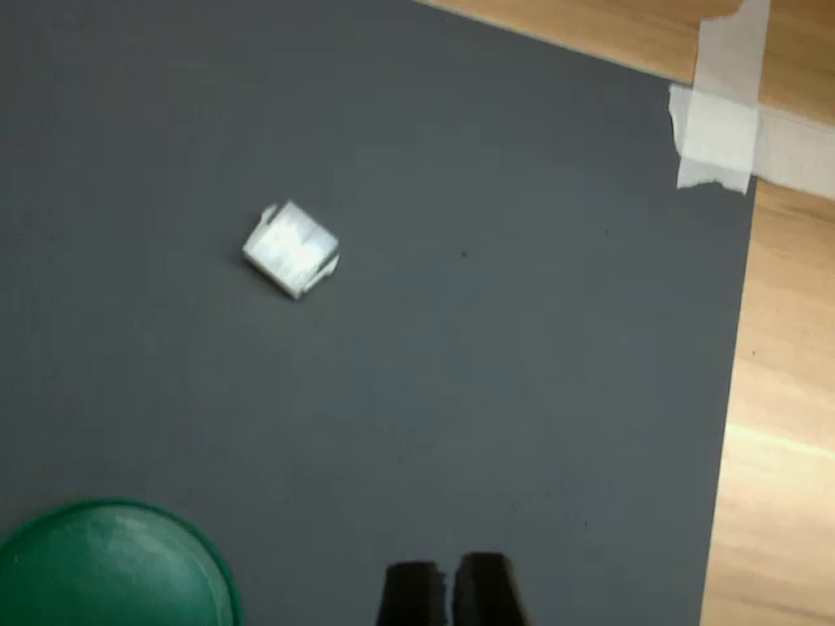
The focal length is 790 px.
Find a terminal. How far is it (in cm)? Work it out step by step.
Pixel: (292, 248)
Endpoints: (259, 221), (326, 277)
Size in pixels = sqrt((326 - 259)^2 + (277 - 221)^2) = 87 px
True size ≈ 3.1 cm
Distance = focal length * true size / size in pixels = 790 * 3.1 / 87 = 28.1 cm
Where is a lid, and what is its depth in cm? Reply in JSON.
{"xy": [112, 567], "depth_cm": 25.3}
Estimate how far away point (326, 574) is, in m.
0.267
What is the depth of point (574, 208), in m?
0.312
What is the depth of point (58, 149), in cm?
28.2
